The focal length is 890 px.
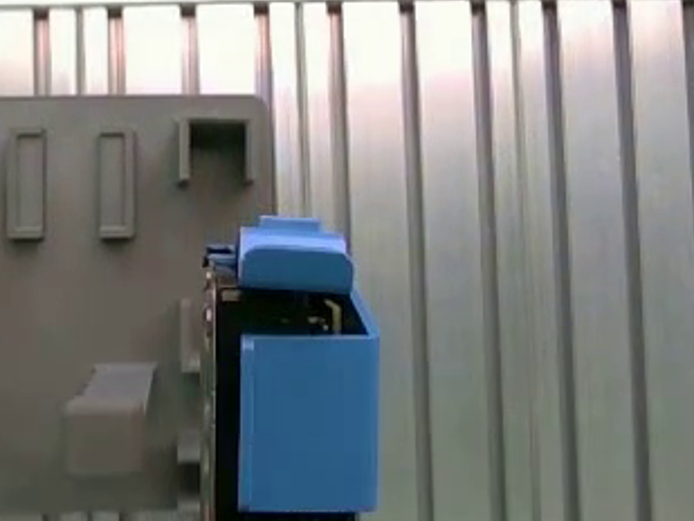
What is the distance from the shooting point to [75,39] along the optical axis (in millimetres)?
452

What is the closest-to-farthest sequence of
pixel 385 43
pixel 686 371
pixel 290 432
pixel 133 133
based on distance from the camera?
pixel 290 432 → pixel 133 133 → pixel 385 43 → pixel 686 371

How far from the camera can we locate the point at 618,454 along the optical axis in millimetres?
512

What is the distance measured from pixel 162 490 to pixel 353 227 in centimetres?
17.0

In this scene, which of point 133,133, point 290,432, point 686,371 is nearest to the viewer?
point 290,432

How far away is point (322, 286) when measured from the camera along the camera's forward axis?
12.0 cm

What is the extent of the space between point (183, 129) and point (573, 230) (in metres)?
0.220

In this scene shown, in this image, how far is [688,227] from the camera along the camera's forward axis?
1.691 feet

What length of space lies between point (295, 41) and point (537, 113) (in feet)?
0.454

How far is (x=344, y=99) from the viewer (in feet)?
1.581

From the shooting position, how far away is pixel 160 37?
0.460m

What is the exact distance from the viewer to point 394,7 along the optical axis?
1.585 feet

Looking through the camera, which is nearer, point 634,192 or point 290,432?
point 290,432

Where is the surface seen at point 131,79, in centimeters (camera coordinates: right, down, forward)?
(-11.4, -9.6, 45.7)

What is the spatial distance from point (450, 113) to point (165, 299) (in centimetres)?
18.4

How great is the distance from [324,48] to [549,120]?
0.424 feet

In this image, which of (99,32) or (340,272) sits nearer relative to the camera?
(340,272)

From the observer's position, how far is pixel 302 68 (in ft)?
1.568

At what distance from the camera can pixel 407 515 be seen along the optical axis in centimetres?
49.2

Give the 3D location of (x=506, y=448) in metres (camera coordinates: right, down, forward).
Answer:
(0.083, 0.099, 0.501)

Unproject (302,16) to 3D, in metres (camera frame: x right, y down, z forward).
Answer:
(-0.025, -0.133, 0.476)

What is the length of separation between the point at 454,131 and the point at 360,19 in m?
0.080

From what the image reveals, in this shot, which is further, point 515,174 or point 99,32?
point 515,174
